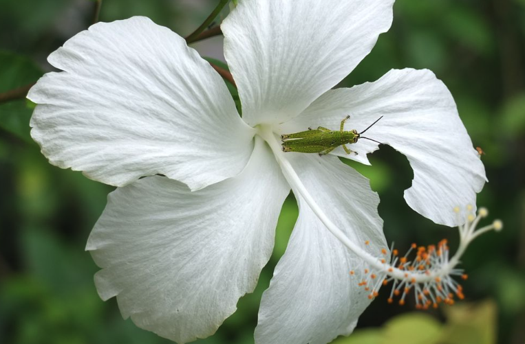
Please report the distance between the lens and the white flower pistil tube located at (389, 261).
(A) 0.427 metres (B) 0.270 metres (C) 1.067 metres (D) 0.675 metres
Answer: (B)
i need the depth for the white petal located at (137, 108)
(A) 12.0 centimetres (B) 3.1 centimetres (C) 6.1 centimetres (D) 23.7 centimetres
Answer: (D)
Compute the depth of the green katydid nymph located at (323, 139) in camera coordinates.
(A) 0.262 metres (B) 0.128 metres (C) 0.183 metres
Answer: (A)
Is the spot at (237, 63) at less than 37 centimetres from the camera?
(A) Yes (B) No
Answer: (A)
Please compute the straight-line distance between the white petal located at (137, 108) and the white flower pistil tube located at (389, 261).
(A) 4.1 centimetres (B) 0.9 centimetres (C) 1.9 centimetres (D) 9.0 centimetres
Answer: (D)
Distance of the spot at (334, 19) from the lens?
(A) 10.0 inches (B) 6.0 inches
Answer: (A)
